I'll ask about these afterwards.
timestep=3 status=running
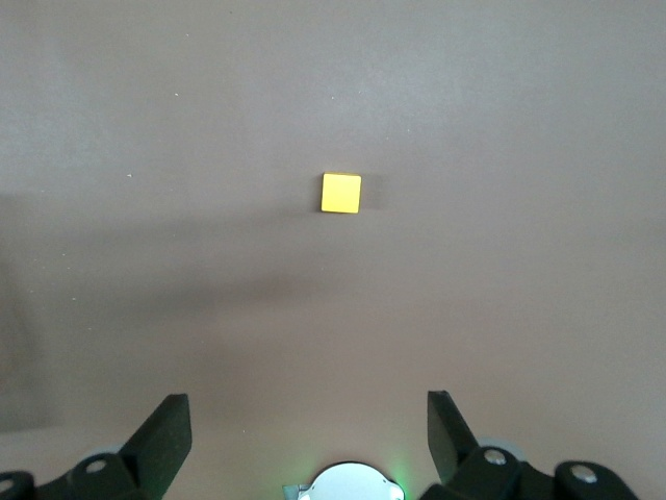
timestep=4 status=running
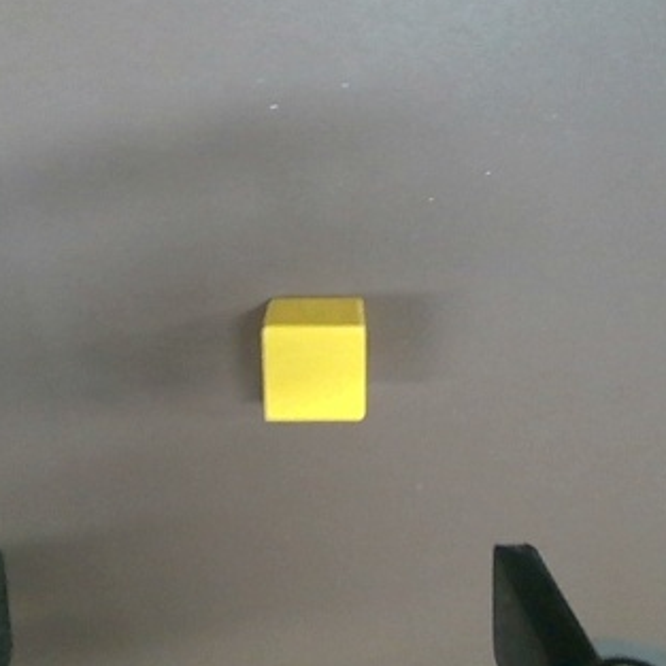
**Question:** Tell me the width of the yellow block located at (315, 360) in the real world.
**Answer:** It measures about 52 mm.

